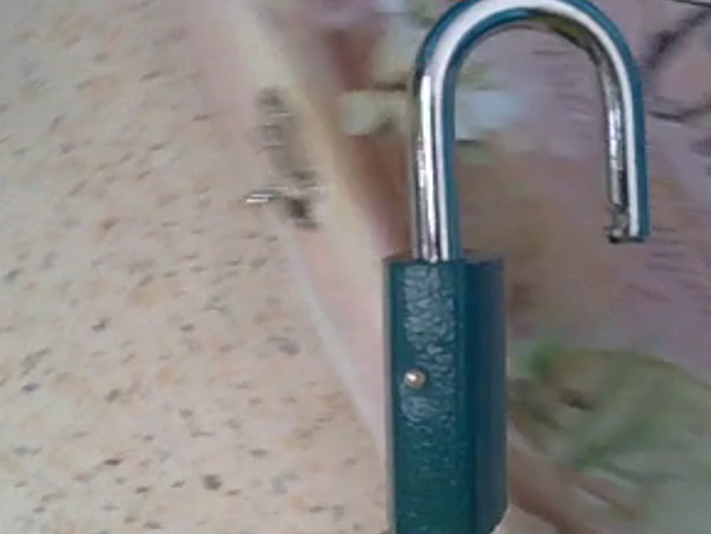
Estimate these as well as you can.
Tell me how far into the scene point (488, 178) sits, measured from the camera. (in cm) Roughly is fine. 17 cm
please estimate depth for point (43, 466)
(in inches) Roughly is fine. 9 in
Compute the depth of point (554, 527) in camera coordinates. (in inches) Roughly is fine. 6 in
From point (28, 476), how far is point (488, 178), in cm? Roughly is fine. 13 cm
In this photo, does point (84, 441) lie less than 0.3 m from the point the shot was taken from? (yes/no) yes
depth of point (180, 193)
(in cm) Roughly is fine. 25 cm
